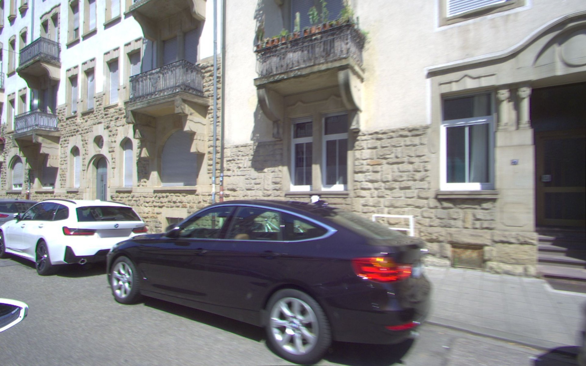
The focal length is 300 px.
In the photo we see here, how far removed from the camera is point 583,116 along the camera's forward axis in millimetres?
6834

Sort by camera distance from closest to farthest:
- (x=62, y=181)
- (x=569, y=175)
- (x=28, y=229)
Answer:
(x=28, y=229)
(x=569, y=175)
(x=62, y=181)

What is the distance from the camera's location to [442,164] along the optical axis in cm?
661

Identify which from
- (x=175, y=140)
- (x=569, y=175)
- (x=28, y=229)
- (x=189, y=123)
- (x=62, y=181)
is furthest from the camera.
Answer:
(x=62, y=181)

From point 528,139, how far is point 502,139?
0.41 meters

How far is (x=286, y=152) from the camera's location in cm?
852

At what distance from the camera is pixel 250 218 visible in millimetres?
3717

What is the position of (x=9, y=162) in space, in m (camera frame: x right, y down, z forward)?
(-18.57, -1.66, 19.59)

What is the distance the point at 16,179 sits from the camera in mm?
19467

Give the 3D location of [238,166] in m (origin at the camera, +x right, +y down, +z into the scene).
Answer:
(-1.73, -0.68, 9.40)

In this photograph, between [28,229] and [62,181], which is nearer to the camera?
[28,229]

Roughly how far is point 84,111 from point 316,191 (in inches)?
521

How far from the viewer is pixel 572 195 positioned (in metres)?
6.88

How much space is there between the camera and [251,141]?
30.2 ft

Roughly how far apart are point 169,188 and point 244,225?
823cm

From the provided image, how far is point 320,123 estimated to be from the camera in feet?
26.7

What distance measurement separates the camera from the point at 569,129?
693 cm

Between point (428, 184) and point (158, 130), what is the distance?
32.1ft

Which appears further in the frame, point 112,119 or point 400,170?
point 112,119

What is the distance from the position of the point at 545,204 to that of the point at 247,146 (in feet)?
25.9

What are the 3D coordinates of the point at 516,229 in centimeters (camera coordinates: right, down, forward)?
(430, 75, 576)

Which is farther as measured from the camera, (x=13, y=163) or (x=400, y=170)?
(x=13, y=163)

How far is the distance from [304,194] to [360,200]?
1.56 m
